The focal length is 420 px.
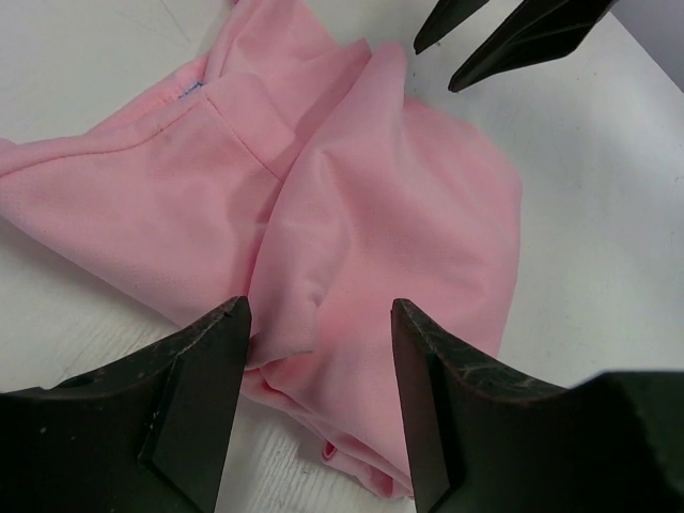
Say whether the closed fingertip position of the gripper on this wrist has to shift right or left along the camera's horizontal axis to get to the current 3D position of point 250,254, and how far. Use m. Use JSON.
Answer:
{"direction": "left", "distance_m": 0.029}

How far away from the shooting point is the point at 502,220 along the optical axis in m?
0.23

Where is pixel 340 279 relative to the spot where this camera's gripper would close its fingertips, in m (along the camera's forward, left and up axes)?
(0.032, -0.008, 0.009)

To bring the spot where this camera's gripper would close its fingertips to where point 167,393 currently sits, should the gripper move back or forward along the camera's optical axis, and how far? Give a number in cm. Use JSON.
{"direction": "back", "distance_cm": 6.9}

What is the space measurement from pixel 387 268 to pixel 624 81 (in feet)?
1.71

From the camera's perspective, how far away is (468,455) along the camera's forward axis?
0.06 m

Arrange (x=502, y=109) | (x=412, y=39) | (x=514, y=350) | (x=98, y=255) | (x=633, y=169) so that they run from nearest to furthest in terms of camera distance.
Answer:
(x=98, y=255), (x=514, y=350), (x=412, y=39), (x=502, y=109), (x=633, y=169)

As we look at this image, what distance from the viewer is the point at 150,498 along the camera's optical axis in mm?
77

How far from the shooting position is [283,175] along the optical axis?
0.21m

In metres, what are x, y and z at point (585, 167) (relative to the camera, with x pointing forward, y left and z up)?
(0.392, -0.237, 0.088)

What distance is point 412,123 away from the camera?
241mm

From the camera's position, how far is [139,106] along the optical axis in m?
0.19

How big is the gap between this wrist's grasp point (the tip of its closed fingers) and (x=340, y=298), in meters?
0.03

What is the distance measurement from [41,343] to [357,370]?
11.6 cm

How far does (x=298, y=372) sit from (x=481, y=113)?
0.899 ft

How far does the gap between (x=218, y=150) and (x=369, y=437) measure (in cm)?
14.2

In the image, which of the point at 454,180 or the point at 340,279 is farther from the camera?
the point at 454,180

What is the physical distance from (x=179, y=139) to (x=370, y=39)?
0.18 metres

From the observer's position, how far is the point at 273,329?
0.14 m

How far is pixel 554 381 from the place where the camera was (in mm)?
273

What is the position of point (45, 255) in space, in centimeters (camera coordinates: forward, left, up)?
(15.8, 11.0, 0.2)

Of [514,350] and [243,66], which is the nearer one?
[243,66]

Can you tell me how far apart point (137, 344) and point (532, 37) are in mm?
251

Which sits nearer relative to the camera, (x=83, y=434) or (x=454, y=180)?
(x=83, y=434)

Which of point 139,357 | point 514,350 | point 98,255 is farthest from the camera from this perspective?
point 514,350

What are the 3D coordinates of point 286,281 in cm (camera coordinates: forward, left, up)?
(14.6, 1.6, -0.7)

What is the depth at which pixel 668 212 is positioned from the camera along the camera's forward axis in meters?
0.45
